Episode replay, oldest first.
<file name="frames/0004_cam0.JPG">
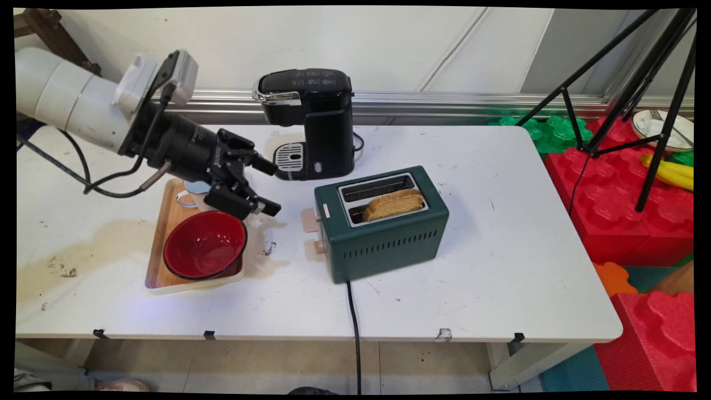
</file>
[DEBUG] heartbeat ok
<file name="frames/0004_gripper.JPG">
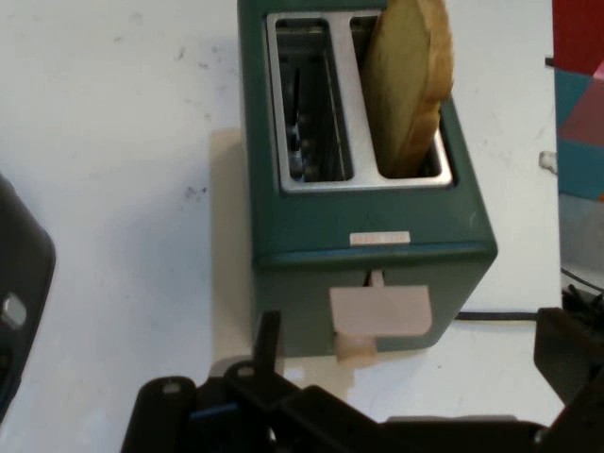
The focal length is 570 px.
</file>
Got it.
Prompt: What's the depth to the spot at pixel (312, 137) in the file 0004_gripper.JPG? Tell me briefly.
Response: 16.6 inches or so.

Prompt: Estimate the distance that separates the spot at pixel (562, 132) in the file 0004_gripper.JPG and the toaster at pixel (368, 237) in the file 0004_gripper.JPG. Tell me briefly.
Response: About 34.0 inches.

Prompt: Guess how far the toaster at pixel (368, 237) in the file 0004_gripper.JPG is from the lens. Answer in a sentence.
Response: It's 11.2 inches away.

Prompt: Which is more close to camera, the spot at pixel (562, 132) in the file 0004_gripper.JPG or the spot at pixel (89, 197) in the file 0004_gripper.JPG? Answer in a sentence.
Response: The spot at pixel (89, 197) in the file 0004_gripper.JPG is the nearer one.

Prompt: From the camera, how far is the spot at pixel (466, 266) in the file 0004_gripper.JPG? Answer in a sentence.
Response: I'd estimate 11.5 inches.

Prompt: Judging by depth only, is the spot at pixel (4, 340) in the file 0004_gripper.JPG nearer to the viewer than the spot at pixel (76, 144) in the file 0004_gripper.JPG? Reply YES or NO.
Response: YES.

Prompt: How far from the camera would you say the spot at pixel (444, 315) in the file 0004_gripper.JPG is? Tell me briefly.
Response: 14.0 inches, roughly.

